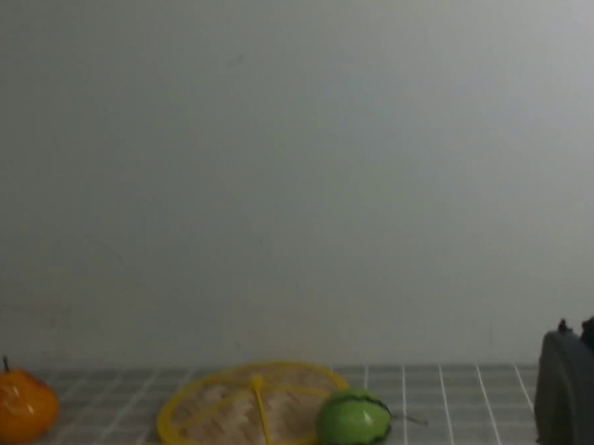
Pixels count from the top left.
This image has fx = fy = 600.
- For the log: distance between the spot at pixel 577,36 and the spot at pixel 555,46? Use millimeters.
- 21mm
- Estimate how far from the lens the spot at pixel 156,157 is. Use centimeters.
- 64.9cm
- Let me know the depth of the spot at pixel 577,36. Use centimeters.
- 57.0cm
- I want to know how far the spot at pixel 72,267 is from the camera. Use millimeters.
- 694mm
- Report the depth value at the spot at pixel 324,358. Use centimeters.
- 68.6cm
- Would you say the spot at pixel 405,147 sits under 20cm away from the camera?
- no
